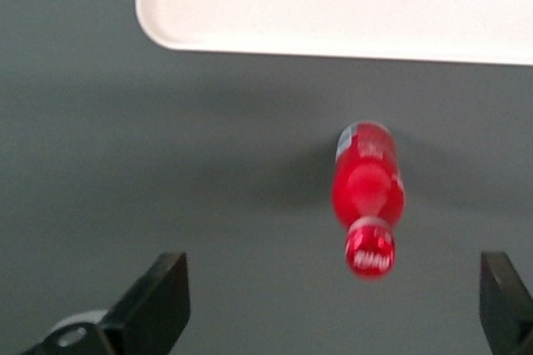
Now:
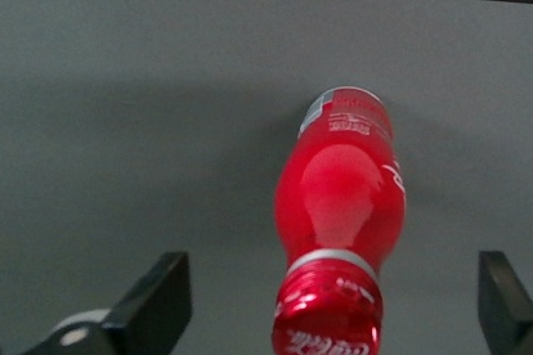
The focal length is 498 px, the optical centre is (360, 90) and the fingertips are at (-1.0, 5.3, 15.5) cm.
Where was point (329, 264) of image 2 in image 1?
[368, 224]
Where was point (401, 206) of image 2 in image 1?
[402, 197]
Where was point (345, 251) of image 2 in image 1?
[375, 217]
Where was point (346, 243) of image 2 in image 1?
[375, 213]
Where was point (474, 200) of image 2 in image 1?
[452, 192]
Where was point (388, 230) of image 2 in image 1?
[396, 209]
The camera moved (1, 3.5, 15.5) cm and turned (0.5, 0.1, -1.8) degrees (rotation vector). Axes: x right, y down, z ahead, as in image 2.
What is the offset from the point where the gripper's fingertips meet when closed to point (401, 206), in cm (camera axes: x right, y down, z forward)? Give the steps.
In image 1: (402, 197)
Lens distortion: small
Corrected for the turn = (402, 197) rotated by (-0.5, -0.1, 1.8) degrees = (398, 203)
Disparity in x = 398 − 401 = -3 px, too small to triangulate
Depth by eye ≈ 18.5 cm
Right of the camera = (x − centre x) × depth ÷ focal length = (401 − 360) × 18.5 ÷ 498 = 1.5 cm
Down from the camera = (y − centre y) × depth ÷ focal length = (206 − 90) × 18.5 ÷ 498 = 4.3 cm
Offset = (right, down, depth) − fingertips = (1.5, 4.3, 18.5) − (-1.0, 5.3, 15.5) = (2.5, -1.0, 3.0) cm
Between the fingers? no
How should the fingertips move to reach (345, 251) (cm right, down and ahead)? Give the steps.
In image 1: (375, 217)
Lens distortion: small, but there's too little parallax to triangulate reliably
Depth by eye ≈ 13.8 cm
Right of the camera = (x − centre x) × depth ÷ focal length = (345 − 360) × 13.8 ÷ 498 = -0.4 cm
Down from the camera = (y − centre y) × depth ÷ focal length = (251 − 90) × 13.8 ÷ 498 = 4.5 cm
Offset = (right, down, depth) − fingertips = (-0.4, 4.5, 13.8) − (-1.0, 5.3, 15.5) = (0.6, -0.8, -1.7) cm
Between the fingers? maybe
